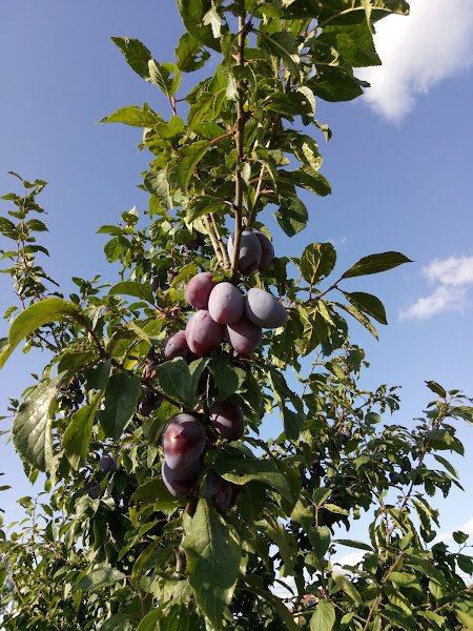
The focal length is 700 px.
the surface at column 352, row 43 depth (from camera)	53.9 cm
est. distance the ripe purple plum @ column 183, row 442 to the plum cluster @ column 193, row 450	1.1 cm
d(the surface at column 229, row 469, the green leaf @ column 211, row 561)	7.4 cm
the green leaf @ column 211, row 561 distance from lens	49.6 cm
